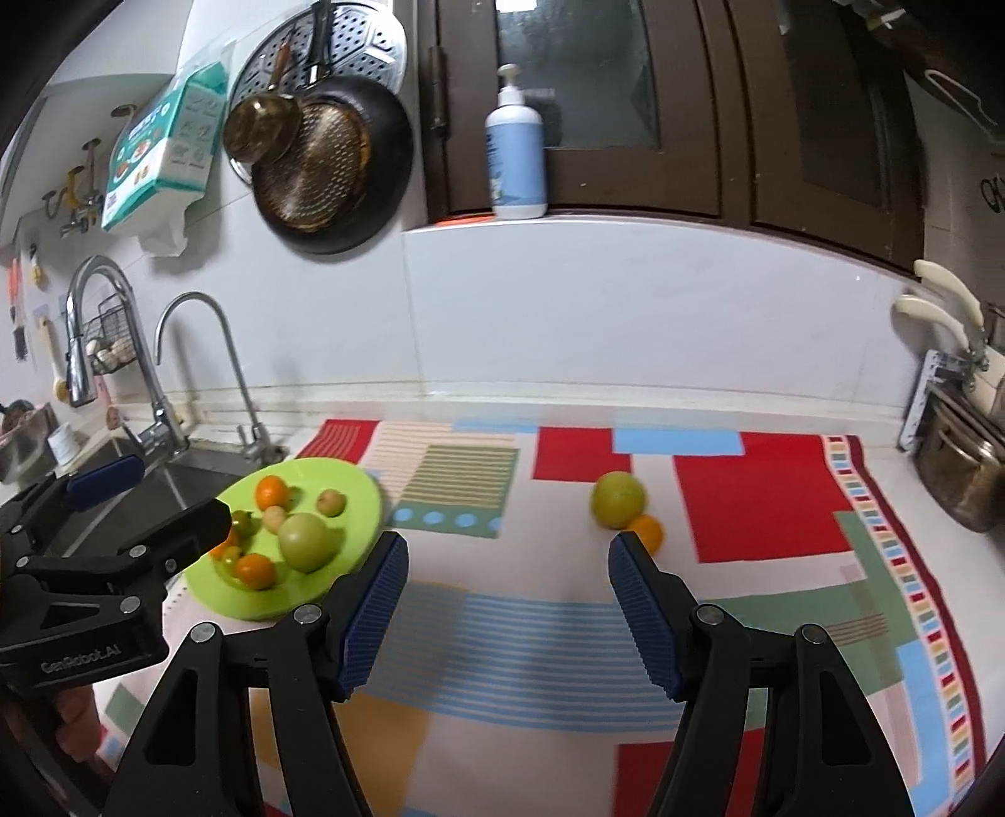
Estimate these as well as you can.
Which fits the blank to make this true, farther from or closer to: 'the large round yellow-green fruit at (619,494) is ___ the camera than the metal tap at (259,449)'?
closer to

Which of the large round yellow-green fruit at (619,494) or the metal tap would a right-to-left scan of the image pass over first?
the large round yellow-green fruit

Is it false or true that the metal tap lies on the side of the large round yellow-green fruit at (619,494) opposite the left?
false

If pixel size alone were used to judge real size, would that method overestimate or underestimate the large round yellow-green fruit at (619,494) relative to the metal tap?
overestimate

